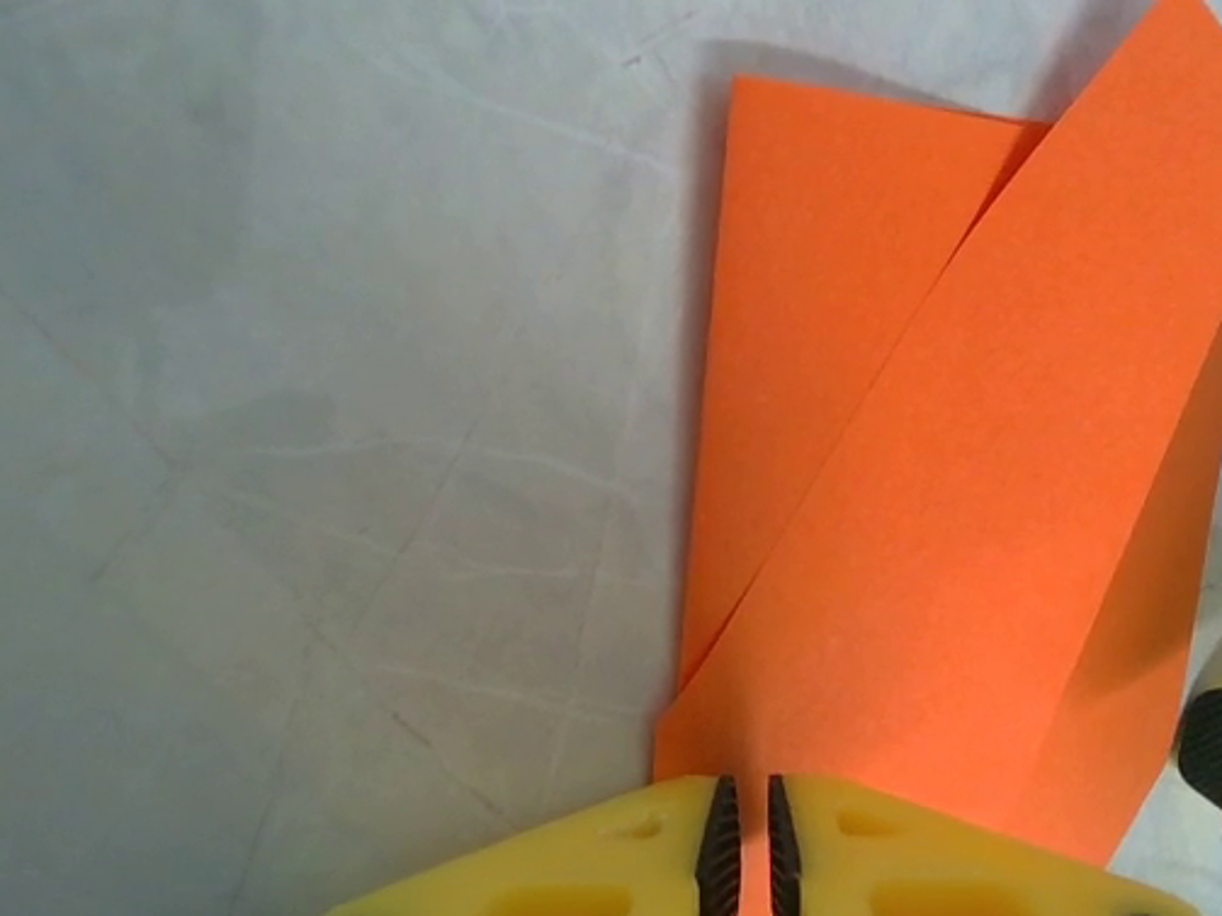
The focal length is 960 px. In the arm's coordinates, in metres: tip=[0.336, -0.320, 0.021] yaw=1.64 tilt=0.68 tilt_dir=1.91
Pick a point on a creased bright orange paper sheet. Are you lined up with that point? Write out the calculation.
Creased bright orange paper sheet: at (982, 317)
Going straight down, the gripper lands at: (739, 814)
Error right in the picture ~ 0.029 m
Error up in the picture ~ 0.046 m
Picture right, in the arm's axes = (cos(yaw), sin(yaw)) = (cos(1.64), sin(1.64)) = (-0.069, 0.998)
Picture up, in the arm's axes = (-sin(yaw), cos(yaw)) = (-0.998, -0.069)
Move = error right * picture right + error up * picture up = 0.029 * (-0.069, 0.998) + 0.046 * (-0.998, -0.069) = (-0.048, 0.026) m
Goal = tip + move = (0.336, -0.320) + (-0.048, 0.026) = (0.288, -0.294) m
Distance to move = sqrt((-0.048)**2 + 0.026**2) = 0.055 m
Lined up (within 0.02 m)? 0.055 >= 0.02, so no
